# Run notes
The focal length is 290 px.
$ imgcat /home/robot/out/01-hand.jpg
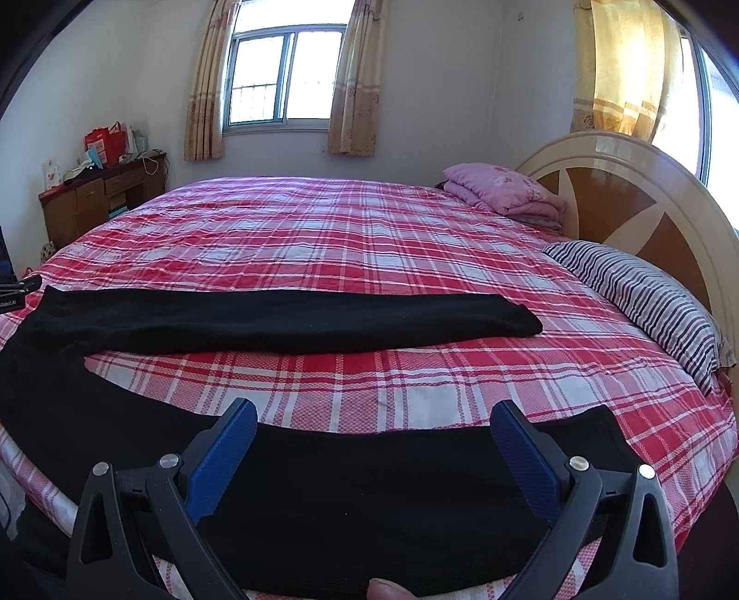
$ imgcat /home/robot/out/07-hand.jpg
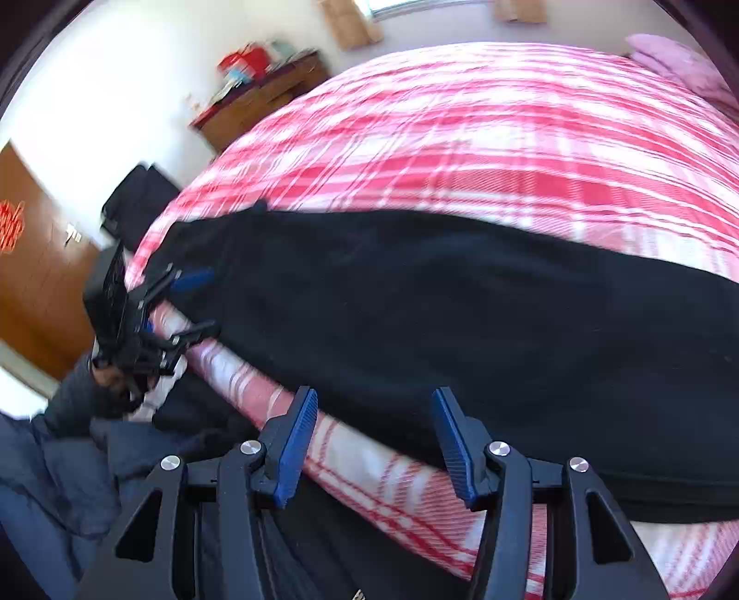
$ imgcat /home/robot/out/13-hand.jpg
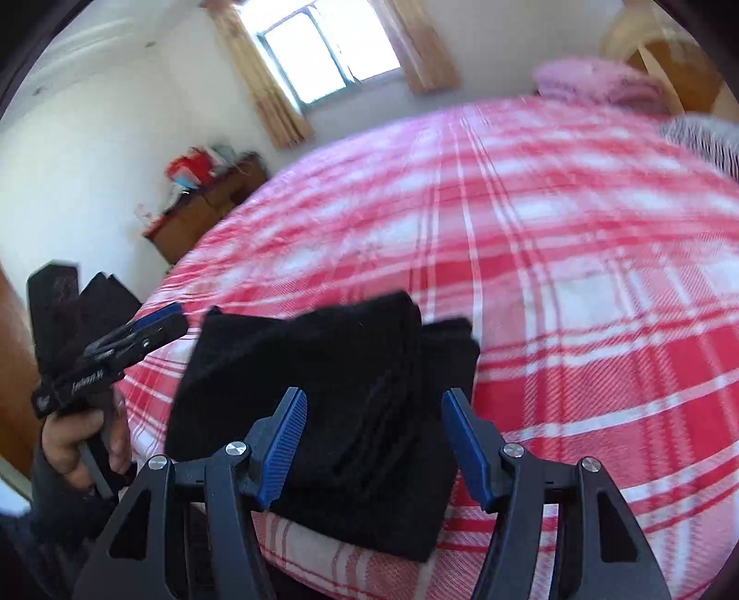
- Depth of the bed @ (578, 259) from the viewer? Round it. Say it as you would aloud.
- seventeen centimetres
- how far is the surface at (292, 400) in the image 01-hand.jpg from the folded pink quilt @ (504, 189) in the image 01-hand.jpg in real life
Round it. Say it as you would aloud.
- one hundred thirteen centimetres
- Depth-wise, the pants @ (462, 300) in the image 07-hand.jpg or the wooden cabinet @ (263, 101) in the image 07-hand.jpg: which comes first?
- the pants
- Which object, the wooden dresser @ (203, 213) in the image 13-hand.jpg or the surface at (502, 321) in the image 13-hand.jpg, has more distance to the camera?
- the wooden dresser @ (203, 213) in the image 13-hand.jpg
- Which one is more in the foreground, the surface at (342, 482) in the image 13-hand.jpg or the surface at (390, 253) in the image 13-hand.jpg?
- the surface at (342, 482) in the image 13-hand.jpg
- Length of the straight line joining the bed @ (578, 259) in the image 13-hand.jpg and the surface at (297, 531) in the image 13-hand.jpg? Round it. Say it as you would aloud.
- twenty-eight centimetres
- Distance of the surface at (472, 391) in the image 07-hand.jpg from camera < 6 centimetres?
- nope
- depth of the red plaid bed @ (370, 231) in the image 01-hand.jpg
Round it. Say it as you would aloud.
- sixty-three centimetres
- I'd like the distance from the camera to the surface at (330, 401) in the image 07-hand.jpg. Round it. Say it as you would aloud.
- sixteen centimetres
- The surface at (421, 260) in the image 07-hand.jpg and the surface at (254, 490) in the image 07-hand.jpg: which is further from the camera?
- the surface at (421, 260) in the image 07-hand.jpg
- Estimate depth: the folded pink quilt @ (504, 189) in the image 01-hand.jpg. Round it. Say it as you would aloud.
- ninety-eight centimetres
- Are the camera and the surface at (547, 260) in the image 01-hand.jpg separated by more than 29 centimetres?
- yep
